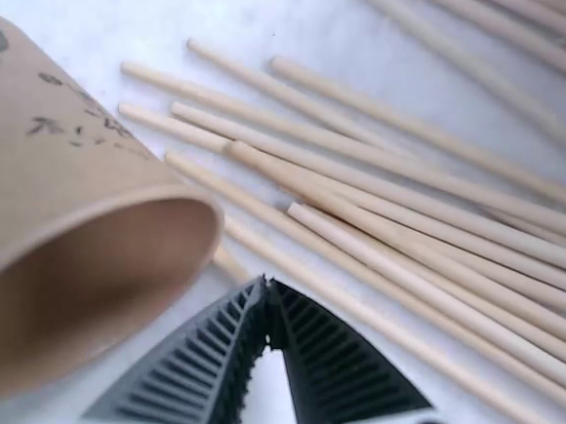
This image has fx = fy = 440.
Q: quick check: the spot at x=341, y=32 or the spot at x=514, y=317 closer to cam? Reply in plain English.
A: Between the spot at x=341, y=32 and the spot at x=514, y=317, the one more in the foreground is the spot at x=514, y=317.
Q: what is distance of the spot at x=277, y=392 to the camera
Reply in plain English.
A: Seen from the camera, the spot at x=277, y=392 lies at a depth of 136mm.
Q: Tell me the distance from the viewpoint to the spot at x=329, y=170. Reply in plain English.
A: Looking through the camera, the spot at x=329, y=170 is about 145mm away.
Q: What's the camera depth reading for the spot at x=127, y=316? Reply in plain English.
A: Measured from the camera, the spot at x=127, y=316 is 137mm away.
